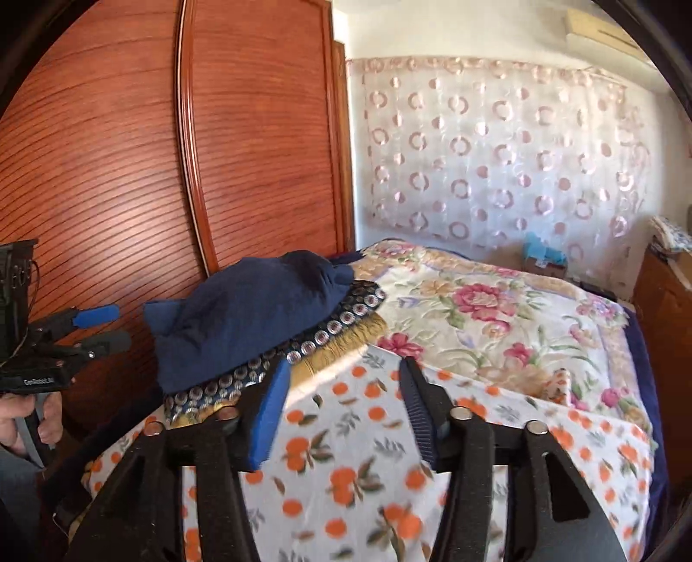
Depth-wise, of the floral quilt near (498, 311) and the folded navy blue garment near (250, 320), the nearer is the folded navy blue garment.
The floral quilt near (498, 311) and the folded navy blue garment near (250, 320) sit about 36 in from each other.
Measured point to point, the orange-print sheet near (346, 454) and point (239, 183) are 32 in apart.
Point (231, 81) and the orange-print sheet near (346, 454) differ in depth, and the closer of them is the orange-print sheet near (346, 454).
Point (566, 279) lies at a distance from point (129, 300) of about 90 in.
